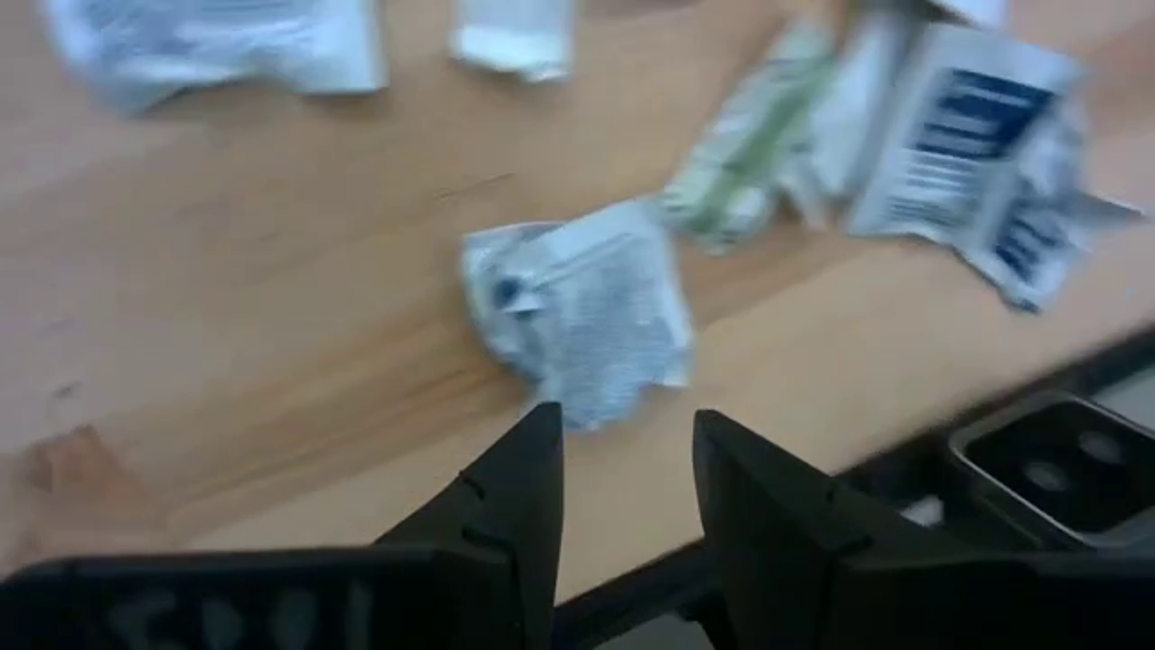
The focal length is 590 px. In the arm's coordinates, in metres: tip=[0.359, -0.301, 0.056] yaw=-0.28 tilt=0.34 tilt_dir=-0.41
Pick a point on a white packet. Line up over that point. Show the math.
White packet: at (147, 47)
Spot straight below the gripper: (585, 370)
Error right in the picture ~ -0.074 m
Error up in the picture ~ 0.067 m
Picture right, in the arm's axes = (cos(yaw), sin(yaw)) = (cos(-0.28), sin(-0.28)) = (0.961, -0.276)
Picture up, in the arm's axes = (-sin(yaw), cos(yaw)) = (0.276, 0.961)
Move = error right * picture right + error up * picture up = -0.074 * (0.961, -0.276) + 0.067 * (0.276, 0.961) = (-0.053, 0.085) m
New position = tip + move = (0.359, -0.301) + (-0.053, 0.085) = (0.306, -0.216) m
Length of the move = sqrt((-0.053)**2 + 0.085**2) = 0.100 m
Already lined up (within 0.02 m)? 0.100 >= 0.02, so no
